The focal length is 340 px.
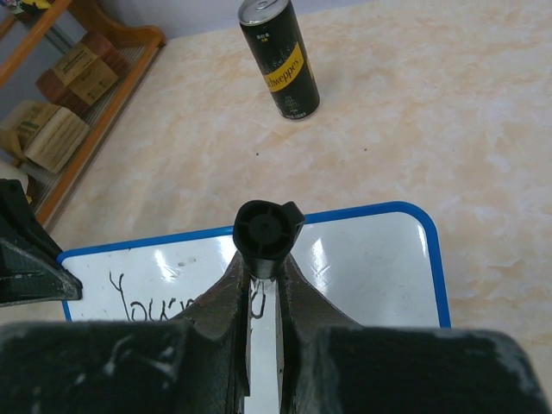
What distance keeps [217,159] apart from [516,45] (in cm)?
38.4

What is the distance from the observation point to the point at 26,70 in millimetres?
665

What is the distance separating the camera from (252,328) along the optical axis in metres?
0.23

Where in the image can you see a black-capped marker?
(266, 234)

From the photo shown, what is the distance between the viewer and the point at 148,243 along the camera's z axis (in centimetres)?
25.0

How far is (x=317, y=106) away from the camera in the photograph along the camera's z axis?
44.5 centimetres

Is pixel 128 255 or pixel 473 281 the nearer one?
pixel 128 255

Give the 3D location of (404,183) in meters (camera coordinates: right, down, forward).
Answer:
(0.135, -0.028, 0.353)

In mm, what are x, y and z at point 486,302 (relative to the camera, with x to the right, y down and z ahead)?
(176, 77, 279)

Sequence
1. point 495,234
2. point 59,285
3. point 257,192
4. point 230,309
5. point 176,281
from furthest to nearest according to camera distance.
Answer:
point 257,192, point 495,234, point 59,285, point 176,281, point 230,309

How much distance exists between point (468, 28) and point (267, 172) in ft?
1.02

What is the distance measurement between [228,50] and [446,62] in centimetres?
35.1

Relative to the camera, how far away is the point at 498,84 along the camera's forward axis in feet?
1.20

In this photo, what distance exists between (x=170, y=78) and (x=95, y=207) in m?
0.26

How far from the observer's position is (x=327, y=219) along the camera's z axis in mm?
203

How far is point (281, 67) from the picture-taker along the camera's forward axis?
0.36 meters

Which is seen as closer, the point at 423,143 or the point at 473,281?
the point at 473,281

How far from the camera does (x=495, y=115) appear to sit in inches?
13.88
